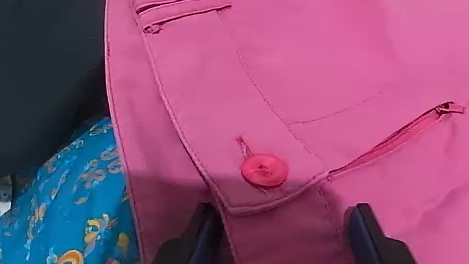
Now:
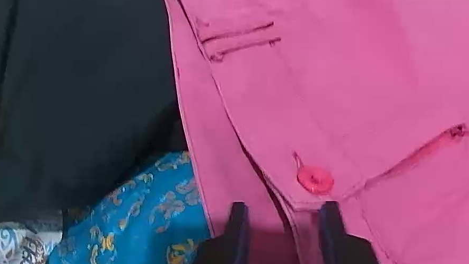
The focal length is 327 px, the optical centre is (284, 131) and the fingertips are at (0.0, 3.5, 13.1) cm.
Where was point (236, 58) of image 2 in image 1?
[176, 28]
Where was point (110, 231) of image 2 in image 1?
[43, 201]
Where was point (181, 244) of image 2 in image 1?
[97, 219]
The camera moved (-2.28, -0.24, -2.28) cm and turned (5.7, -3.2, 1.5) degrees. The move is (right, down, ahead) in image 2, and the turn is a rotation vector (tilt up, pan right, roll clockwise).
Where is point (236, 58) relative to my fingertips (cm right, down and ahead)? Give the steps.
In image 1: (176, 28)
Lens distortion: too large to triangulate
Depth ≈ 17.5 cm
Right of the camera = (x - centre x) * depth / focal length = (236 - 284) * 17.5 / 327 = -2.6 cm
Down from the camera = (y - centre y) * depth / focal length = (58 - 131) * 17.5 / 327 = -3.9 cm
From the fingertips = (right, down, depth) - fingertips = (-2.6, -3.9, 17.5) - (0.0, 3.5, 13.1) = (-2.6, -7.4, 4.4) cm
Would the fingertips close on that exact spot? no
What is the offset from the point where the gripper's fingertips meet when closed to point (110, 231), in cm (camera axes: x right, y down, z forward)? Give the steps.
In image 1: (43, 201)
Lens distortion: too large to triangulate
Depth ≈ 17.0 cm
Right of the camera ≈ -10.5 cm
Down from the camera ≈ 6.0 cm
From the fingertips = (right, down, depth) - fingertips = (-10.5, 6.0, 17.0) - (0.0, 3.5, 13.1) = (-10.5, 2.5, 3.9) cm
Would the fingertips close on that exact spot? no
